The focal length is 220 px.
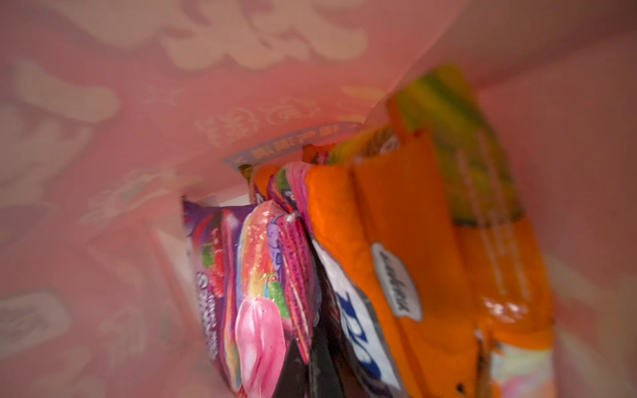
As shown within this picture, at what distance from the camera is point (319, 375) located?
68 millimetres

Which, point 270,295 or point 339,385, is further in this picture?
point 270,295

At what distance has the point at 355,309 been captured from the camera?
77 millimetres

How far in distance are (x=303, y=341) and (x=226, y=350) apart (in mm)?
66

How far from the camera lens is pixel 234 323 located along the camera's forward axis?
11.7cm

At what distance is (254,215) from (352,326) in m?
0.064

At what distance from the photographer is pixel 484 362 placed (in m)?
0.071

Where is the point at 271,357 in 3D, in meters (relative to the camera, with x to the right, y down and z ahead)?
(-0.015, 0.058, 0.097)

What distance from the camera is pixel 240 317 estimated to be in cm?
11.1

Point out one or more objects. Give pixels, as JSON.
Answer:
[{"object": "orange packet", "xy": [396, 241]}]

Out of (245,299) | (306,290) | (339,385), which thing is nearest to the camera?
(339,385)

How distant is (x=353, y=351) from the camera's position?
83mm

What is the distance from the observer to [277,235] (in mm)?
94

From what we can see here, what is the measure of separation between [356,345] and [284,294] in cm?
3.2

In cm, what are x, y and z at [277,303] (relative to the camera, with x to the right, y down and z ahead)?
(-1.2, 3.6, 9.5)

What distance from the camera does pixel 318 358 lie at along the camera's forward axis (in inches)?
2.95

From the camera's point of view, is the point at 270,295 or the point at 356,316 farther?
the point at 270,295
